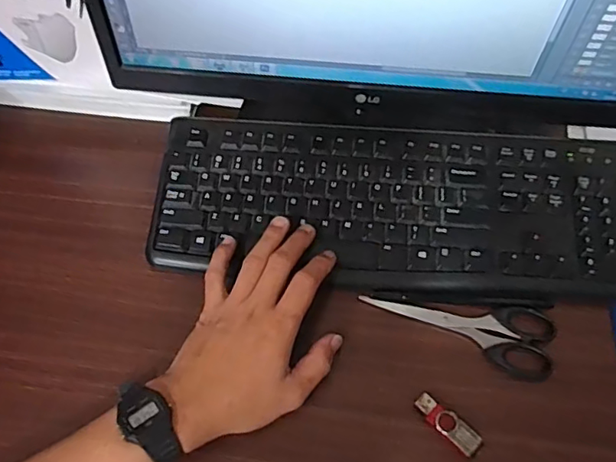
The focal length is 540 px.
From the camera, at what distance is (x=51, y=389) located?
1.362 ft

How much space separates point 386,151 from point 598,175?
0.187 meters

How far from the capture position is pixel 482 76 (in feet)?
1.422

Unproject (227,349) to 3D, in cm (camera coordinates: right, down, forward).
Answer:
(-5.8, 8.6, 38.3)

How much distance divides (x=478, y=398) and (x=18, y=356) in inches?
14.71

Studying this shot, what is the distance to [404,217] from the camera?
0.472m

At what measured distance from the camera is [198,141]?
50.2 cm

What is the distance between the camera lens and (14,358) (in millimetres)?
426

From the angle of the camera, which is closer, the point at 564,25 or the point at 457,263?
the point at 564,25

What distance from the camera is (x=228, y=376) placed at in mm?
372

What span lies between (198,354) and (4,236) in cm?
22.4

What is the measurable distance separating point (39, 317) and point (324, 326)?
24.2 cm

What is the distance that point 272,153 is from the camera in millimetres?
499

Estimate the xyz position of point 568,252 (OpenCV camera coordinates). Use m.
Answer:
(0.218, 0.018, 0.465)

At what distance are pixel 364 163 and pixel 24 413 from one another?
0.353 metres

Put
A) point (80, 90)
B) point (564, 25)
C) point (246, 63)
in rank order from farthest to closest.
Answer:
point (80, 90), point (246, 63), point (564, 25)

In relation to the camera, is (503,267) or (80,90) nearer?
(503,267)

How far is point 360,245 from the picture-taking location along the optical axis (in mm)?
465

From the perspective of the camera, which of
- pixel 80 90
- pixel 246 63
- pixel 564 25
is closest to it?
pixel 564 25

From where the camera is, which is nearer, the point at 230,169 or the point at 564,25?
the point at 564,25

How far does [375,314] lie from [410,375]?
5.7 cm

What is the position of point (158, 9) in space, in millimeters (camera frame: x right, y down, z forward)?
(-115, -170, 420)

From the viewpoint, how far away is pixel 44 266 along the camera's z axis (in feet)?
1.519
